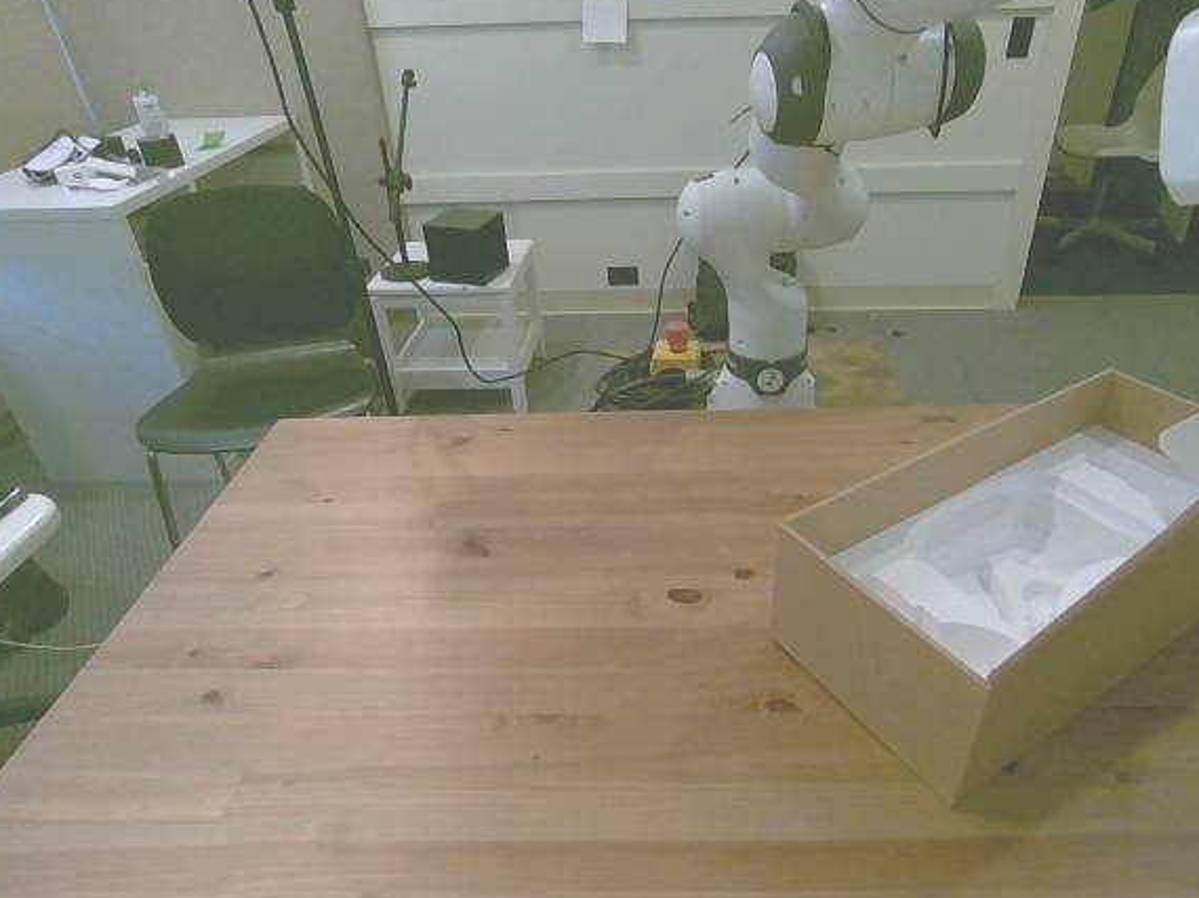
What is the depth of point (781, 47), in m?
0.712
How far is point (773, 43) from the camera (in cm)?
72.2
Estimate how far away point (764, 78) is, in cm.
73.3
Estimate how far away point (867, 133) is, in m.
0.763
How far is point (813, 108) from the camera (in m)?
0.724
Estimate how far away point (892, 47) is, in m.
0.702
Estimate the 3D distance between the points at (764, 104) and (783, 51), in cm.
4.7
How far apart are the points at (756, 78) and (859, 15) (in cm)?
10.3
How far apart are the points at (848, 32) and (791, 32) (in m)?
0.048
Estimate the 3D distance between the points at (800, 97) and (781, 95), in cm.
1.7
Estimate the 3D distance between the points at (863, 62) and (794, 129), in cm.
7.7
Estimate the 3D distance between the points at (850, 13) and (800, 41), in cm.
4.5
